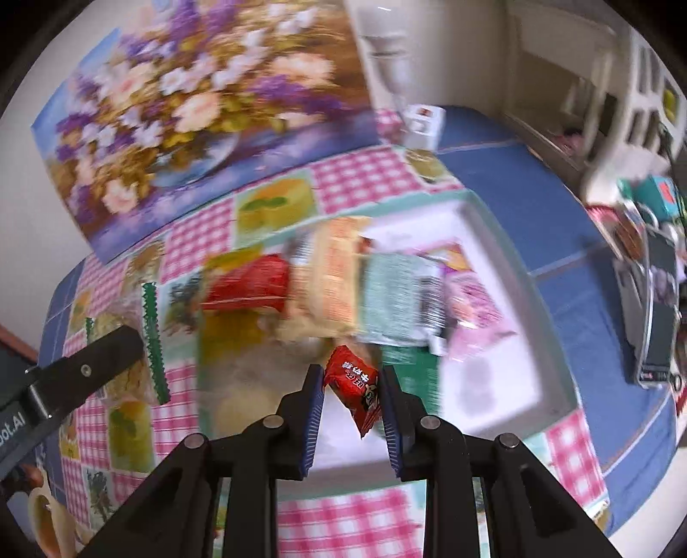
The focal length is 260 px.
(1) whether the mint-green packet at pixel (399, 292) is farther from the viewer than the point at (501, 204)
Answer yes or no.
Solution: no
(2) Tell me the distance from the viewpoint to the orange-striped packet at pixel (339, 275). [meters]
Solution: approx. 0.181 meters
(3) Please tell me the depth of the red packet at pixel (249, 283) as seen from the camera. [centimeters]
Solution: approx. 18.1 centimeters
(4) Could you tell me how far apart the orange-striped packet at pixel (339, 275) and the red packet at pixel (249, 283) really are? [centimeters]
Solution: approx. 6.6 centimeters
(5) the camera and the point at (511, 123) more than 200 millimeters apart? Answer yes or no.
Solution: yes
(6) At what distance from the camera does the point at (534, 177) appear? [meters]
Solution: approx. 0.277 meters
